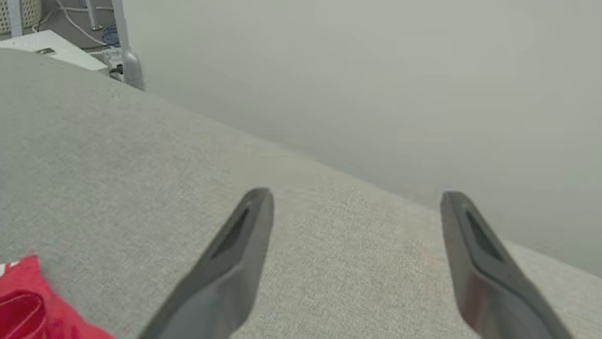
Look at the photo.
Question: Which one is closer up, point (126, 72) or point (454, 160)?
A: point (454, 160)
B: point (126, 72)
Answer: A

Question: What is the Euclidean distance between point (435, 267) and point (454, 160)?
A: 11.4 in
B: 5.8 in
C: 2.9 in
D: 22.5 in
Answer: A

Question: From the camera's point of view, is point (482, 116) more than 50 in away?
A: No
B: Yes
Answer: A

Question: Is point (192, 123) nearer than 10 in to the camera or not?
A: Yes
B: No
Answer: B

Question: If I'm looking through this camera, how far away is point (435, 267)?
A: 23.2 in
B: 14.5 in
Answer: B

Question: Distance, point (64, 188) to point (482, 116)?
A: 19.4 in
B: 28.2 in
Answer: A

